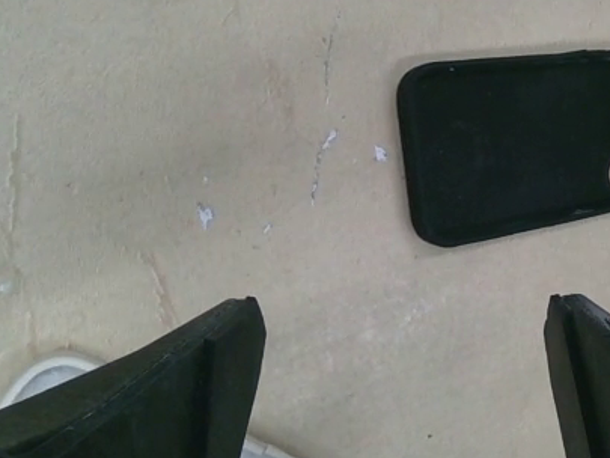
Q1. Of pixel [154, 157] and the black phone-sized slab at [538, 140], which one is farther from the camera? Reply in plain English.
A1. In terms of distance to the camera, between the black phone-sized slab at [538, 140] and pixel [154, 157] the larger belongs to the black phone-sized slab at [538, 140].

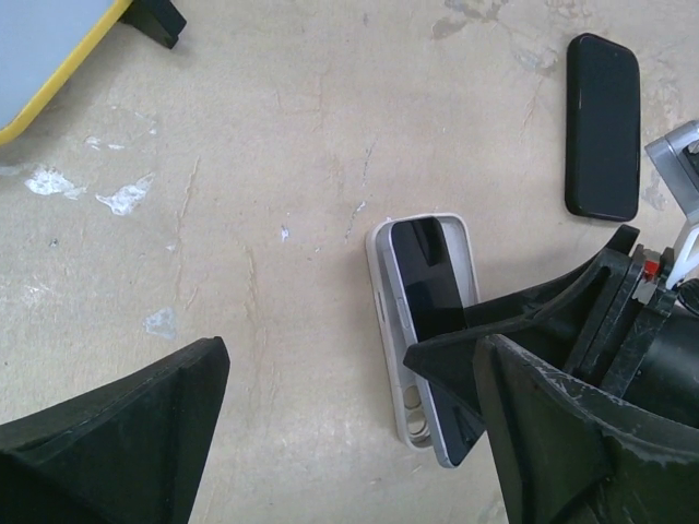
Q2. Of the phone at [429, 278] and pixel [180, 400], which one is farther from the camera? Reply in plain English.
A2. In terms of distance to the camera, between pixel [180, 400] and the phone at [429, 278] the larger belongs to the phone at [429, 278].

